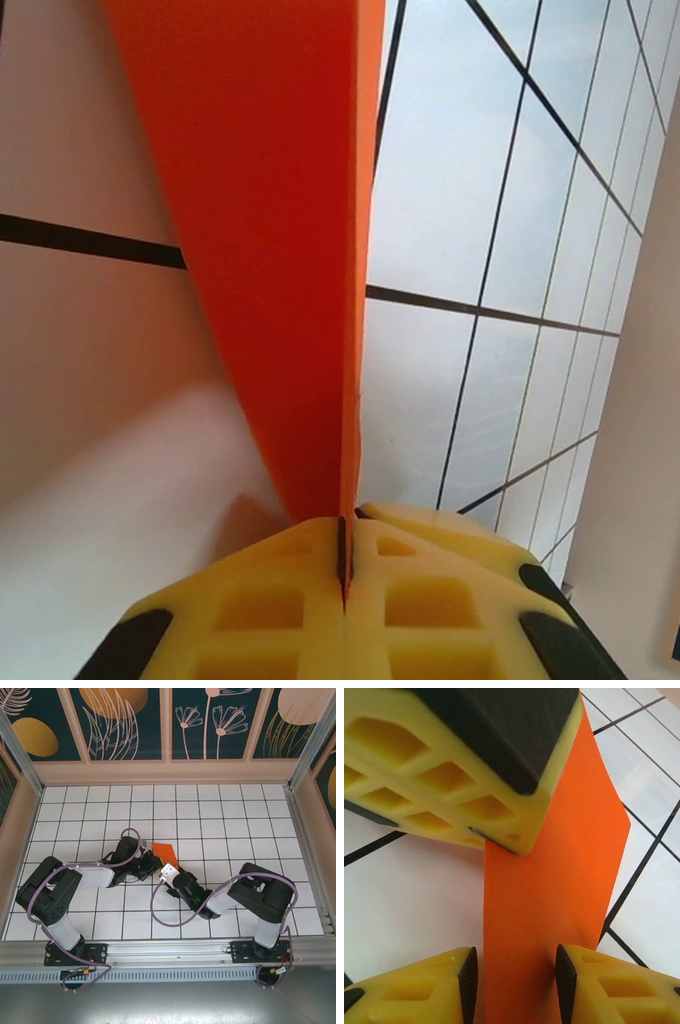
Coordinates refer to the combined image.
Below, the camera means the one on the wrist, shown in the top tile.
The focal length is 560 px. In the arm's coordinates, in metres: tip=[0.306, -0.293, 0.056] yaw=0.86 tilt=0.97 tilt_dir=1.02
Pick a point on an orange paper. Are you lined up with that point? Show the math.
Orange paper: pixel (270, 213)
Where the gripper would land if lowered straight down: (165, 464)
Error right in the picture ≈ 0.015 m
Error up in the picture ≈ 0.052 m
Picture right, in the arm's axes = (cos(yaw), sin(yaw)) = (cos(0.86), sin(0.86)) = (0.652, 0.758)
Picture up, in the arm's axes = (-sin(yaw), cos(yaw)) = (-0.758, 0.652)
Move = error right × picture right + error up × picture up = 0.015 × (0.652, 0.758) + 0.052 × (-0.758, 0.652) = (-0.030, 0.045) m
Target = tip + move = (0.306, -0.293) + (-0.030, 0.045) = (0.276, -0.248) m
Distance to move = √((-0.030)² + 0.045²) = 0.054 m
Lined up (within 0.02 m)? 0.054 ≥ 0.02, so no
